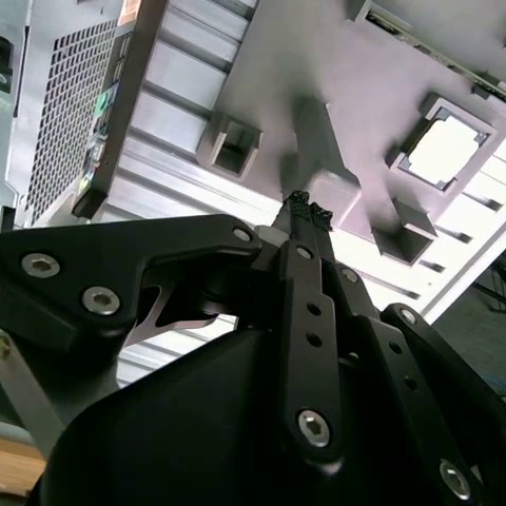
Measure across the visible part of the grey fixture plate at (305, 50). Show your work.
Real size: about 21.6 cm
Edges: (241, 47), (449, 202)
Apparent size = sqrt((449 - 241)^2 + (202 - 47)^2) = 259 px
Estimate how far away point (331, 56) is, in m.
0.30
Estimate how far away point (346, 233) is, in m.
0.40
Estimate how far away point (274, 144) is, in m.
0.34
